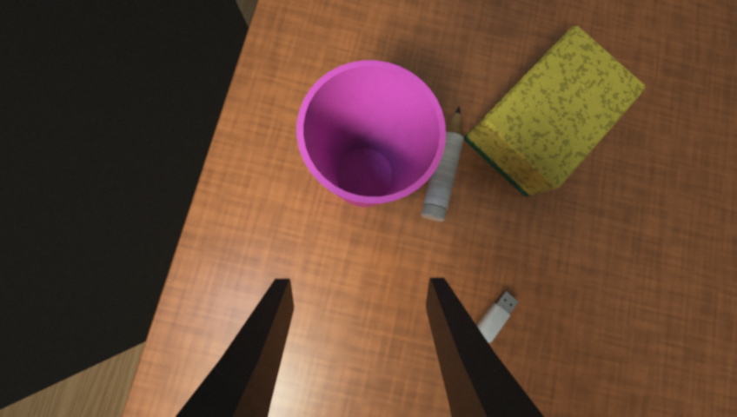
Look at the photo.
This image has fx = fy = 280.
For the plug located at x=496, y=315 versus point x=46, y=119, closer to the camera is the plug located at x=496, y=315.
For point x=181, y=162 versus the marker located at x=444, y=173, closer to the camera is the marker located at x=444, y=173.
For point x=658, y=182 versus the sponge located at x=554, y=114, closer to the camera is the sponge located at x=554, y=114.
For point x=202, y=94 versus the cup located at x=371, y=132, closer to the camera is the cup located at x=371, y=132.
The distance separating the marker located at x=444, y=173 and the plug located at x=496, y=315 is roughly 111 millimeters.
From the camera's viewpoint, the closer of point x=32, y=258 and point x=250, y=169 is point x=250, y=169.
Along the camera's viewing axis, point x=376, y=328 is 210 millimeters out.
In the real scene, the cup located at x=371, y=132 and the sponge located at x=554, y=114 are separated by 129 millimeters, point to point.
